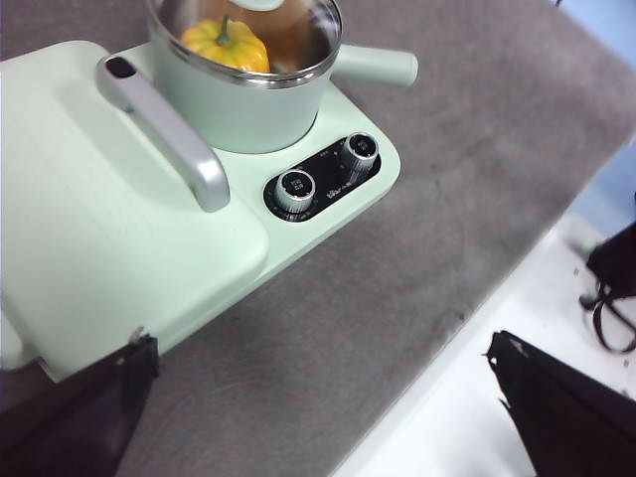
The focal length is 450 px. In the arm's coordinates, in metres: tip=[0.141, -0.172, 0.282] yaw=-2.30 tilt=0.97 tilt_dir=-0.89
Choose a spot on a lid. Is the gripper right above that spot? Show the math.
Lid: at (229, 30)
Going straight down, the gripper lands at: (247, 475)
Error right in the image ≈ -0.060 m
Error up in the image ≈ 0.327 m
Image right, in the arm's axes = (cos(yaw), sin(yaw)) = (cos(-2.30), sin(-2.30)) = (-0.666, -0.746)
Image up, in the arm's axes = (-sin(yaw), cos(yaw)) = (0.746, -0.666)
Move = error right * image right + error up * image up = -0.060 * (-0.666, -0.746) + 0.327 * (0.746, -0.666) = (0.284, -0.173) m
New position = tip + move = (0.141, -0.172) + (0.284, -0.173) = (0.425, -0.345) m
Length of the move = sqrt(0.284^2 + (-0.173)^2) = 0.333 m
Lined up (within 0.02 m)? 0.333 >= 0.02, so no
